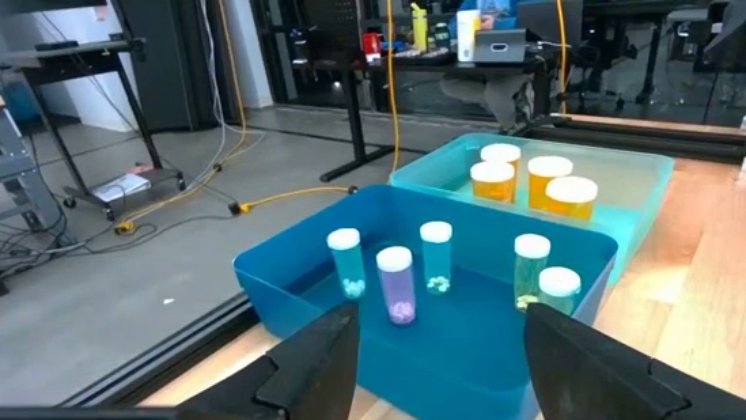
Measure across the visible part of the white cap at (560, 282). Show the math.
Actual size ≈ 2.7 cm
Edge pixels: (540, 282), (580, 282)
Apparent size = 580 − 540 = 40 px
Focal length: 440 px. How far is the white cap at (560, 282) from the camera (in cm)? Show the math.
Distance = focal length × actual size ÷ apparent size = 440 × 2.7 ÷ 40 = 29.7 cm
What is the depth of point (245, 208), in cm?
281.3
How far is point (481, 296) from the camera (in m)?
0.393
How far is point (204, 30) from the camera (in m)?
4.435
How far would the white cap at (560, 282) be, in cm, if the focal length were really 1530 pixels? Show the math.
Distance = focal length × actual size ÷ apparent size = 1530 × 2.7 ÷ 40 = 103.3 cm
